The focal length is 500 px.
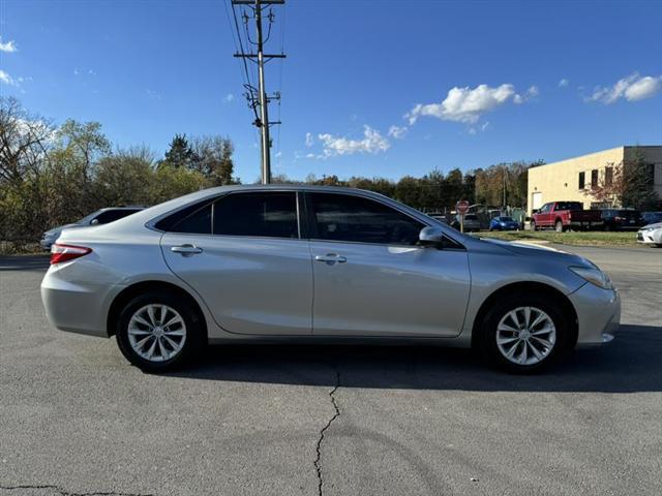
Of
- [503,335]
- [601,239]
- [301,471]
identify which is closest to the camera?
[301,471]

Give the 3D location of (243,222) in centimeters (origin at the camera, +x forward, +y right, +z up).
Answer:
(468, -81, 24)

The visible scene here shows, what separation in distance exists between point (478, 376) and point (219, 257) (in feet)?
8.50

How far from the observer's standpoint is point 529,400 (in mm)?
4090

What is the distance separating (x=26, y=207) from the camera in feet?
65.6

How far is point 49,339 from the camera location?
5.92 m

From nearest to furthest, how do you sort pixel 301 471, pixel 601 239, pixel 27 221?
pixel 301 471, pixel 27 221, pixel 601 239

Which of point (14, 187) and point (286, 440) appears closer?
point (286, 440)

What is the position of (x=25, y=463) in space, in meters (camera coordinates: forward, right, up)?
(3.07, -1.86, -1.31)

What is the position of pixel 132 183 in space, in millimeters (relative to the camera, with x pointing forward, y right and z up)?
(26000, -10207, 3331)

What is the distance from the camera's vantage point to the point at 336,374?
470 centimetres

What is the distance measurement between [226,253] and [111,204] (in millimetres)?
20966

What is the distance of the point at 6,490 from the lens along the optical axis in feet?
9.10

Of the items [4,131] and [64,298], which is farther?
[4,131]

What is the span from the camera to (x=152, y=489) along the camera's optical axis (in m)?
2.81

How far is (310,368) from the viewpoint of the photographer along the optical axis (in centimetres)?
487

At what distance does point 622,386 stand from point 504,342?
3.48 ft

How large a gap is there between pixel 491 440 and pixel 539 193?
63.7 meters

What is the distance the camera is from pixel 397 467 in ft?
10.0

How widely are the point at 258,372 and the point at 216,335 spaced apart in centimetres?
54

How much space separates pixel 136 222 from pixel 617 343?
5357mm

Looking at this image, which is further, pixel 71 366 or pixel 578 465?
pixel 71 366

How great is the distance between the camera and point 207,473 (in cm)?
298
